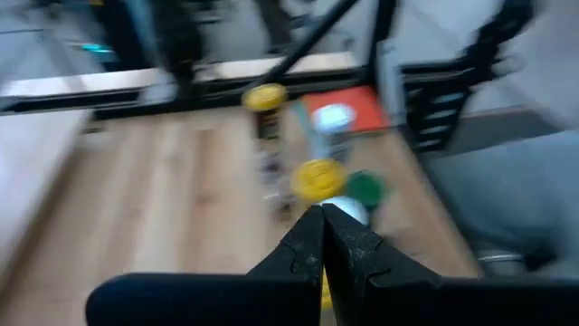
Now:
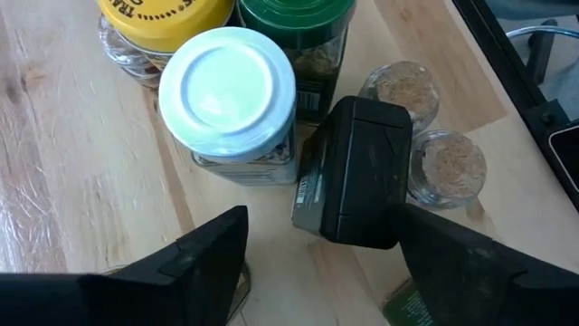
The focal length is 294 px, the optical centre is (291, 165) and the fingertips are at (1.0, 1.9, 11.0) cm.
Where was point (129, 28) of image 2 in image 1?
[306, 189]
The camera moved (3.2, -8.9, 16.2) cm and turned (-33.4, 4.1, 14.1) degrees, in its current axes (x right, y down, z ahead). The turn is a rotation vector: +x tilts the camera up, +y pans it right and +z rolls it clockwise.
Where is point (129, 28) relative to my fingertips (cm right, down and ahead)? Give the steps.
In image 1: (306, 189)
Lens distortion: small
Corrected for the turn = (306, 189) rotated by (33.4, -4.1, -14.1) degrees = (268, 3)
Disparity in x = 268 - 129 = 139 px
Pixels from centre = 268 - 291 = -23 px
Depth = (focal length * move right - pixels from centre * move ahead) / disparity = (294 * 3.2 - (-23) * 16.2) / 139 = (940.8 - (-372.6)) / 139 = 1313.4 / 139 = 9.4 cm
Right of the camera = (x - centre x) * depth / focal length = (129 - 291) * 9.4 / 294 = -5.2 cm
Down from the camera = (y - centre y) * depth / focal length = (28 - 165) * 9.4 / 294 = -4.4 cm
From the fingertips = (right, down, depth) - fingertips = (-5.2, -4.4, 9.4) - (1.0, 1.9, 11.0) = (-6.2, -6.3, -1.6) cm
Between the fingers? no
